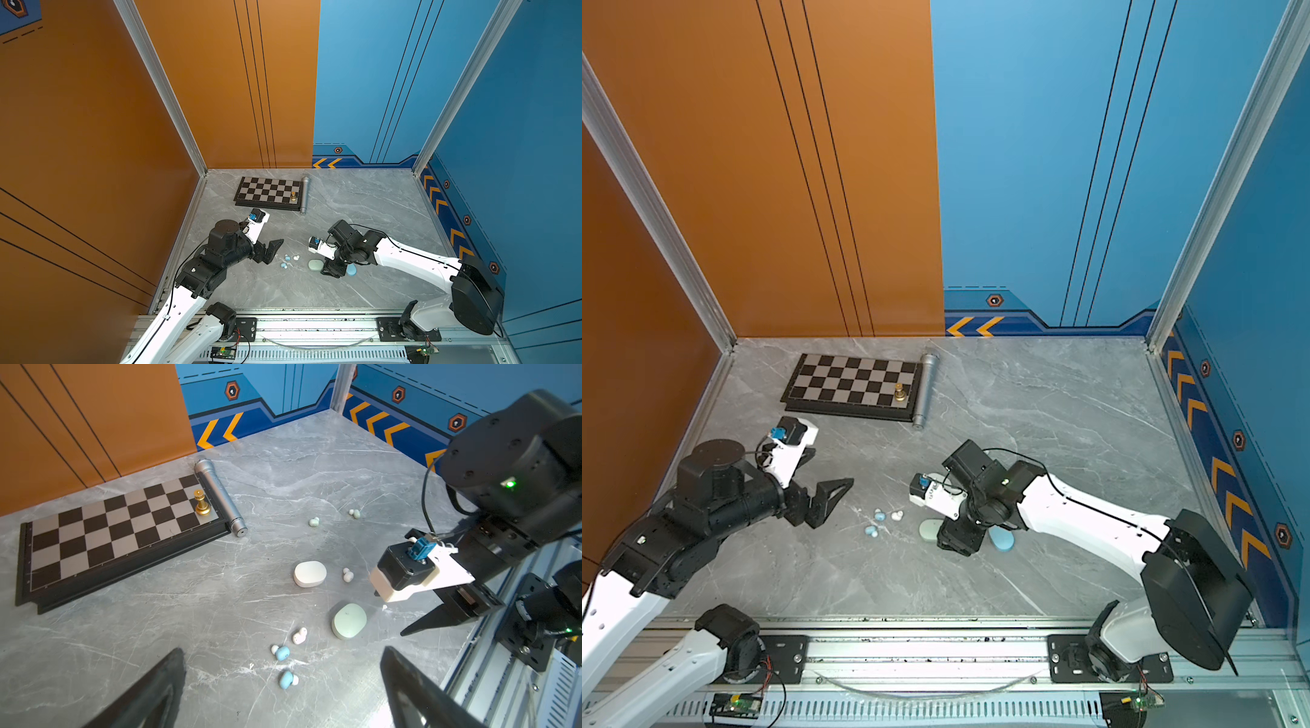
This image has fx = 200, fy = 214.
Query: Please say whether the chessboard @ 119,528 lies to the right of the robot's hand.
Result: No
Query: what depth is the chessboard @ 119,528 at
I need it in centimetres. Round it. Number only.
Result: 37
